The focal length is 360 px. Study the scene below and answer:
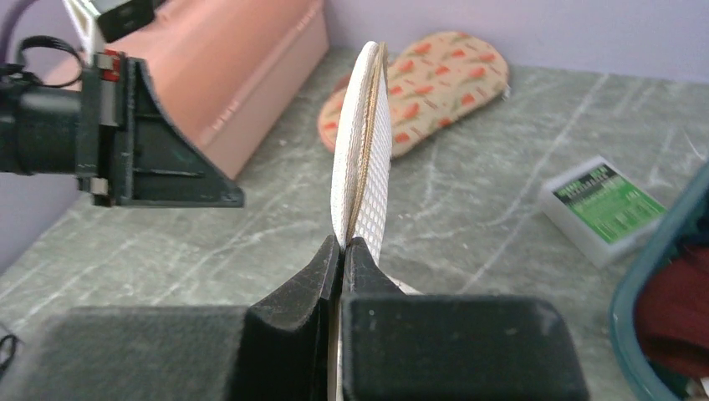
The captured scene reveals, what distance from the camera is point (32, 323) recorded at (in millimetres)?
514

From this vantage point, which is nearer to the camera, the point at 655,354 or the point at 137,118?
the point at 137,118

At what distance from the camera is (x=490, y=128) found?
540 mm

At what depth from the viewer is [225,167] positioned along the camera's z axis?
552 millimetres

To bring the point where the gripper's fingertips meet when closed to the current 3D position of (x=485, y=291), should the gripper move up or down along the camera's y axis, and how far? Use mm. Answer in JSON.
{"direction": "down", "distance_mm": 86}

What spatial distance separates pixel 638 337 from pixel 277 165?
19.66 inches

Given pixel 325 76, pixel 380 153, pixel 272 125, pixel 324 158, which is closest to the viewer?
pixel 380 153

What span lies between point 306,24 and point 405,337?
686 mm

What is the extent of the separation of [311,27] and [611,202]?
0.544 meters

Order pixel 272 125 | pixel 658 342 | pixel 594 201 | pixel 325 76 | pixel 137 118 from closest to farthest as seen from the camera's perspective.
pixel 137 118 < pixel 658 342 < pixel 594 201 < pixel 272 125 < pixel 325 76

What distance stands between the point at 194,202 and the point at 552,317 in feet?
0.892

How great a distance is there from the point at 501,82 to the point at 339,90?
10.75 inches

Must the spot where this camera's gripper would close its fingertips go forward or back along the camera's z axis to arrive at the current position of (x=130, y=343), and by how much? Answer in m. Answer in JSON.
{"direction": "back", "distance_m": 0.118}

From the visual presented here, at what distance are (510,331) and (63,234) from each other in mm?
776

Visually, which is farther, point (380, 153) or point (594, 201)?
point (594, 201)

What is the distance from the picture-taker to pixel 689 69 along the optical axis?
1.644 feet

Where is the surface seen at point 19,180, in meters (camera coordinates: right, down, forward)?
(-0.556, -0.029, 0.584)

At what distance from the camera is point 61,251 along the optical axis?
584 mm

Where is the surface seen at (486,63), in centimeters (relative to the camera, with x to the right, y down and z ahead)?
(19.3, -20.8, 55.7)

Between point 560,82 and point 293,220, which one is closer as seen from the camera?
point 293,220

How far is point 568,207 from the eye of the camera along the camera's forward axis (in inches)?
15.60

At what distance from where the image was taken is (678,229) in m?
0.317

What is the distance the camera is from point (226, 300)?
1.536ft

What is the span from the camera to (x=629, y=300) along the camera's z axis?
29.4 centimetres

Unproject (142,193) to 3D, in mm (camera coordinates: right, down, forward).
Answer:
(-151, -4, 249)

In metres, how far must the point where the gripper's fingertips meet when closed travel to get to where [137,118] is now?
0.191

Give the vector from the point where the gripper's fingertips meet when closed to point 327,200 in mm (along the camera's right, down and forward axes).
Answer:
(-43, -17, 379)
